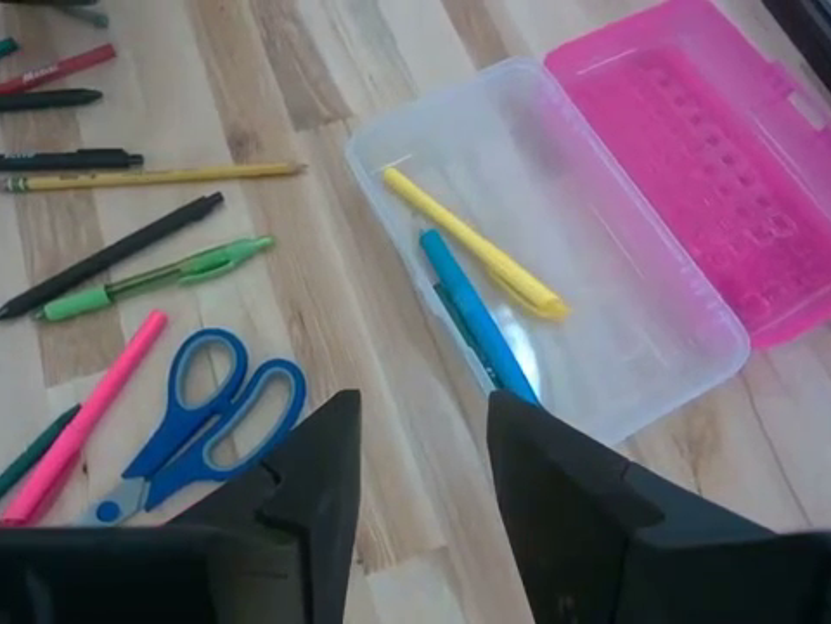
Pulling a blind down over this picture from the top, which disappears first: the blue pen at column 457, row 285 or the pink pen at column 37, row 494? The blue pen.
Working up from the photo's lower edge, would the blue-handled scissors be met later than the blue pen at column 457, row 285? No.
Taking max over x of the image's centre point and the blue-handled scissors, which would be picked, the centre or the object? The centre.
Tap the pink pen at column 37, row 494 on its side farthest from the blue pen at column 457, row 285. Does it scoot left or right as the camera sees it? Right.
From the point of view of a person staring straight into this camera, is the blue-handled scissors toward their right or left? Right.
